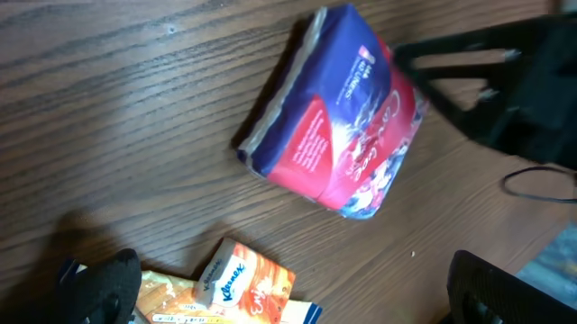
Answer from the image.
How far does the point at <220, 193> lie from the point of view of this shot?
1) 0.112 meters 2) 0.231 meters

2

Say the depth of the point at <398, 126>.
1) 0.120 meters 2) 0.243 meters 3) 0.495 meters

2

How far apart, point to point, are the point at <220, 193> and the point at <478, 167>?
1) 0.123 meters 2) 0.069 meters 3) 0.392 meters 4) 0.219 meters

3

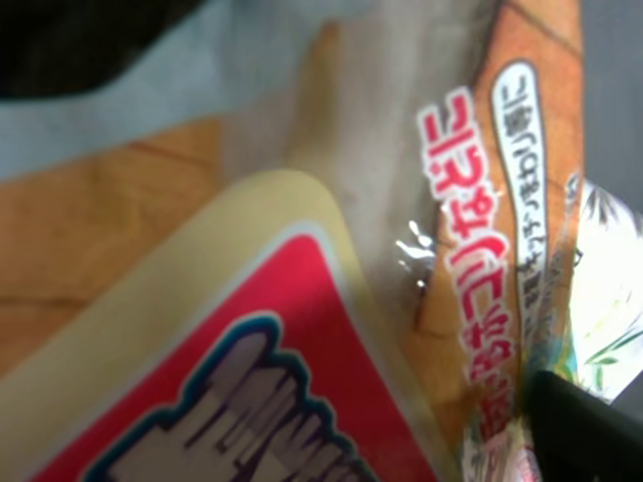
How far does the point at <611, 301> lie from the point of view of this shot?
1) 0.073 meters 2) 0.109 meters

2

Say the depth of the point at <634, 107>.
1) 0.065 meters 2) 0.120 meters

2

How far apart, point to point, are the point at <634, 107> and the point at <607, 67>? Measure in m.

0.014 meters

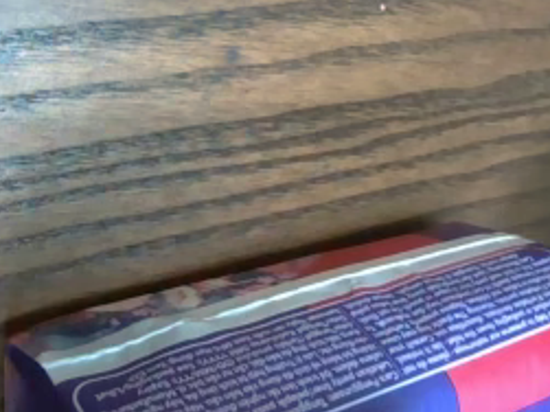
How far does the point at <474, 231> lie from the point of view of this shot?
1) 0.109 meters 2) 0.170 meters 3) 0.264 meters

2

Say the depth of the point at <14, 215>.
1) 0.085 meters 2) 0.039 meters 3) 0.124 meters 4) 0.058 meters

3

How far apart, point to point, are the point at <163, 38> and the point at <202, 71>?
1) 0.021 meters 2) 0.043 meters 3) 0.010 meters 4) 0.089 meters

3

